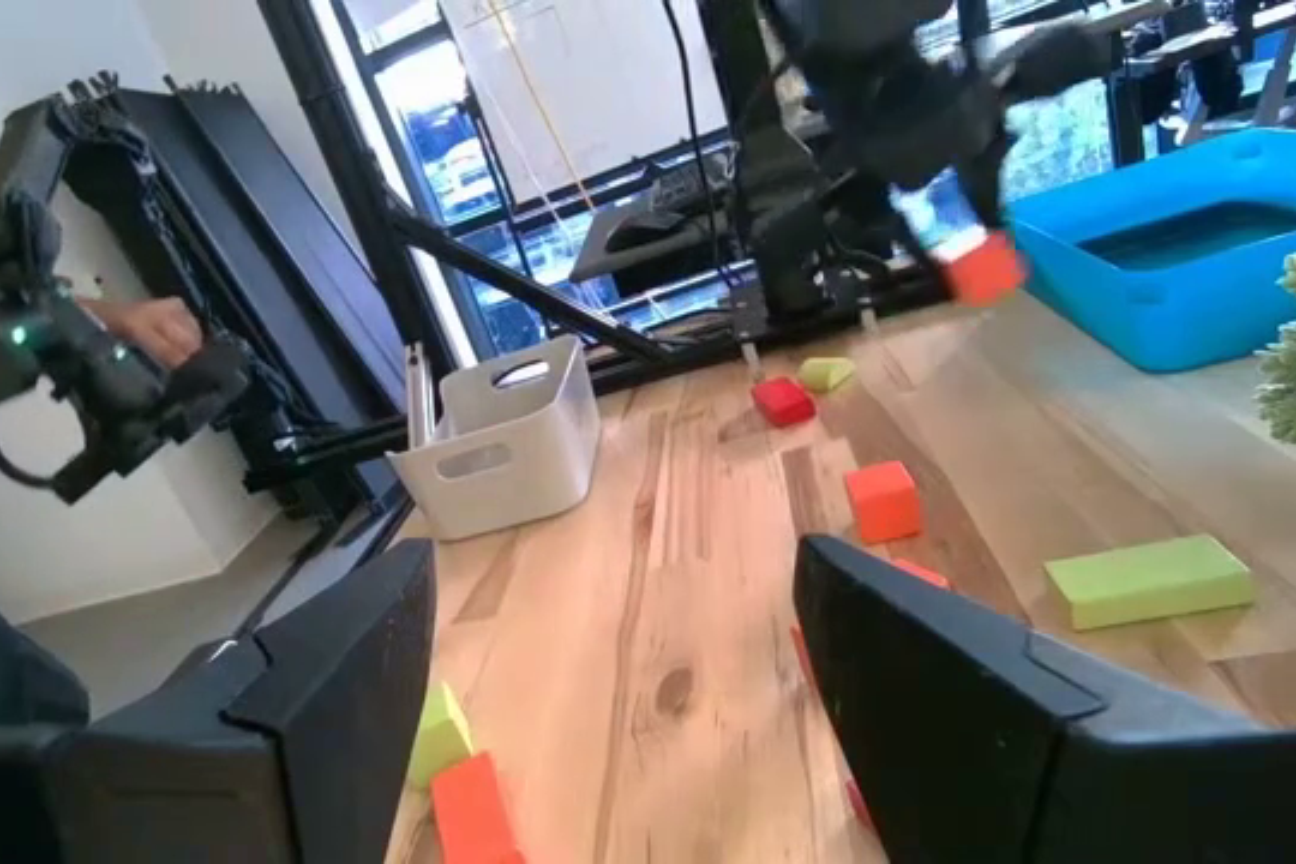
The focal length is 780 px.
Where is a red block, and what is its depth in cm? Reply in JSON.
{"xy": [464, 788], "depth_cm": 32.9}
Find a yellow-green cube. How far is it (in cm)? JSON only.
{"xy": [1177, 577], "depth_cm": 29.8}
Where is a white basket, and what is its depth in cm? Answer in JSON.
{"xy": [500, 471], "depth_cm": 55.7}
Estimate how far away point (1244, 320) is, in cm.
43.1
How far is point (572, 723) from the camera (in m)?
0.366
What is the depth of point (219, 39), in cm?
291.9
